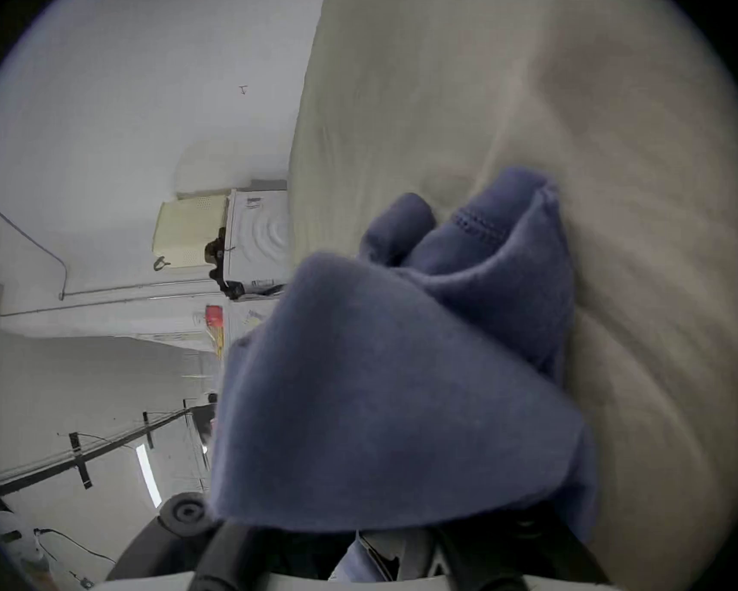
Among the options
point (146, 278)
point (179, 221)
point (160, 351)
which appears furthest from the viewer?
point (160, 351)

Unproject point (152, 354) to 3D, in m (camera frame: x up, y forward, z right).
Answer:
(-1.373, 4.322, -5.299)

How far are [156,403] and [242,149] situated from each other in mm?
5824

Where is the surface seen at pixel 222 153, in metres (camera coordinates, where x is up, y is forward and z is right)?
(0.778, 1.024, -0.783)

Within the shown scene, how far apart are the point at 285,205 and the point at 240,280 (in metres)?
0.494

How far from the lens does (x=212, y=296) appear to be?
1795mm

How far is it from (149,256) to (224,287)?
1.433 m

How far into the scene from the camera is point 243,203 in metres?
1.193

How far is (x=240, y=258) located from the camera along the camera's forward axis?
110.1 centimetres

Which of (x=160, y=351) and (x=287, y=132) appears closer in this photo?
(x=287, y=132)

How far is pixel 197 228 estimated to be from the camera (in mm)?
1150

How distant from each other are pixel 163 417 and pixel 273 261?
5.671 meters

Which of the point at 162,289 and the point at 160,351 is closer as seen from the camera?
the point at 162,289

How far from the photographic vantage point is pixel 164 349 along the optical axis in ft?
15.735

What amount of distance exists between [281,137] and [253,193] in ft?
1.195

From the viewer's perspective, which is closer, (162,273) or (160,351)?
(162,273)

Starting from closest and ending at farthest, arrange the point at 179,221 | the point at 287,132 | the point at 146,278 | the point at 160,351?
the point at 287,132 < the point at 179,221 < the point at 146,278 < the point at 160,351

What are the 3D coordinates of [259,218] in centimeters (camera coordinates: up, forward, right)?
(42.3, 119.4, -58.8)

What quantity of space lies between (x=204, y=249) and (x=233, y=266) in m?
0.231

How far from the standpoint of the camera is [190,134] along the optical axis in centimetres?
82.6

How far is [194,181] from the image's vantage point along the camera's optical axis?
1.136 meters

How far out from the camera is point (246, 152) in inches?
42.11

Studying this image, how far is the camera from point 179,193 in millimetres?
1185
